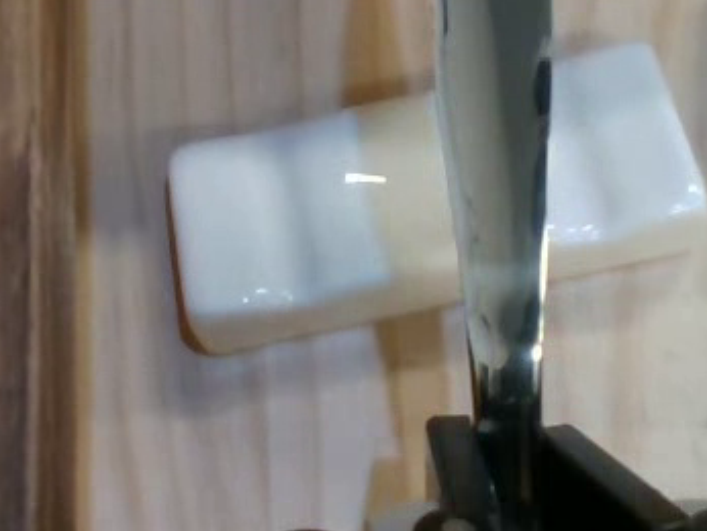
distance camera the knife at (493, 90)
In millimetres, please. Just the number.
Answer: 169
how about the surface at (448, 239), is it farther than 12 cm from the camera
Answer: Yes.
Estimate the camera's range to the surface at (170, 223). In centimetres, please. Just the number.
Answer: 26.6
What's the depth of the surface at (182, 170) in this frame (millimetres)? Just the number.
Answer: 260
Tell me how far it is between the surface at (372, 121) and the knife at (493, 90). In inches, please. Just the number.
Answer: 3.5
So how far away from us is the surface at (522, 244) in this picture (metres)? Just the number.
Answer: 0.173
